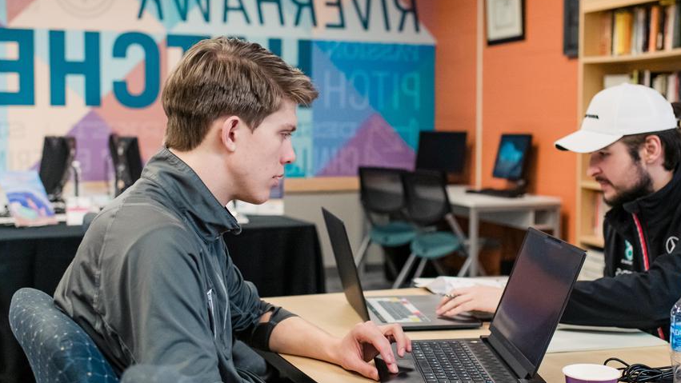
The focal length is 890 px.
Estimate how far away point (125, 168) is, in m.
4.820
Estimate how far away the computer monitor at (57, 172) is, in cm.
511.7
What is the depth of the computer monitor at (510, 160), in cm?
585.9
